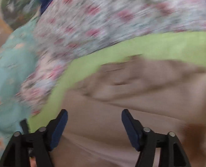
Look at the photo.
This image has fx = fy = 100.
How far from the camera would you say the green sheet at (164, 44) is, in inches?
about 9.0in
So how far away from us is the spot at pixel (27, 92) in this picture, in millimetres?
about 453mm
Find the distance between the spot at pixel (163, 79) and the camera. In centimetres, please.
about 18.0cm
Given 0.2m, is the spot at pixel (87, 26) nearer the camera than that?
no
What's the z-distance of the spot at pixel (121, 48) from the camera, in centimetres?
about 32.8cm
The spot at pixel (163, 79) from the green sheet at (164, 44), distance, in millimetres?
about 132mm
